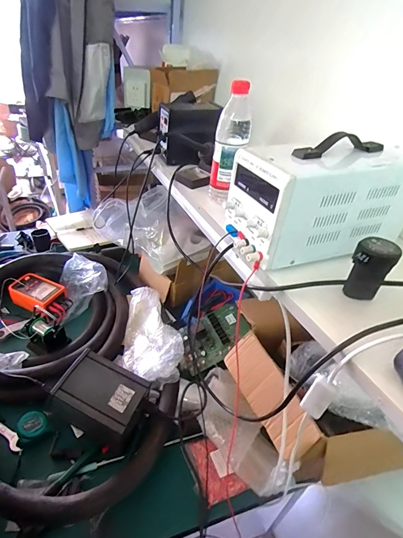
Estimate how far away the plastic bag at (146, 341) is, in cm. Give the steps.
Edges: (150, 288), (150, 382)
Actual size ≈ 25.3 cm
Size in the image = 382 - 288 = 94 px
Focal length ≈ 320 px
Distance = focal length * actual size / size in the image = 320 * 25.3 / 94 = 86.1 cm
